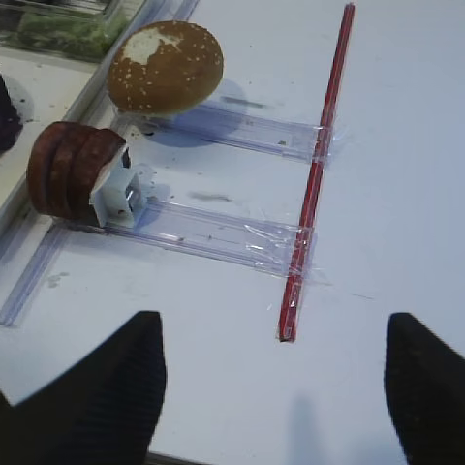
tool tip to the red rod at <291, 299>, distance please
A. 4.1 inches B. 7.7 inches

B.

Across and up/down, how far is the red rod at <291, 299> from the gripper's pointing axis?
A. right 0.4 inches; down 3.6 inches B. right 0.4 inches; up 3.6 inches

A.

